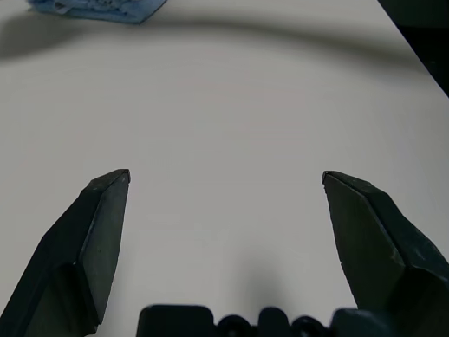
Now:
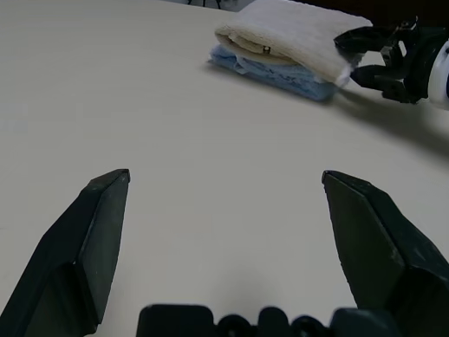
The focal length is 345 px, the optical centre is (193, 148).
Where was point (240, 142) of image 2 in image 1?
[69, 78]
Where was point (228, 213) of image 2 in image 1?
[60, 140]
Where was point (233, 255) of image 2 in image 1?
[66, 172]
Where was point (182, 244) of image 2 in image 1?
[16, 178]
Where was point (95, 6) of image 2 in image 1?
out of view
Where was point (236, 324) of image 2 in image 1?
on the gripper
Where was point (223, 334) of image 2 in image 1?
on the gripper
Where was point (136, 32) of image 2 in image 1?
out of view
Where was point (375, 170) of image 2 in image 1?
[191, 72]
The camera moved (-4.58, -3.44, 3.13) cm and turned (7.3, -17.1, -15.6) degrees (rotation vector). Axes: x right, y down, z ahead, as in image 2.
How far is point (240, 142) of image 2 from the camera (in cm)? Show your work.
Match in image 1: (69, 78)
Lens distortion: small
With the camera's turn undone = (69, 78) rotated by (-7.3, 17.1, 15.6) degrees = (193, 110)
Parallax in x = 193 − 240 = -47 px
Pixels from centre = 193 − 193 = 0 px
Depth = (focal length × move right − pixels from centre × move ahead) / parallax = (345 × (-4.58) − 0 × 3.13) / (-47) = (-1580.1 − 0) / (-47) = -1580.1 / (-47) = 33.6 cm
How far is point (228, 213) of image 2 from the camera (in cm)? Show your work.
Match in image 1: (60, 140)
Lens distortion: small
With the camera's turn undone = (60, 140) rotated by (-7.3, 17.1, 15.6) degrees = (169, 163)
Parallax in x = 169 − 228 = -59 px
Pixels from centre = 169 − 193 = -24 px
Depth = (focal length × move right − pixels from centre × move ahead) / parallax = (345 × (-4.58) − (-24) × 3.13) / (-59) = (-1580.1 − (-75.12)) / (-59) = -1504.98 / (-59) = 25.5 cm
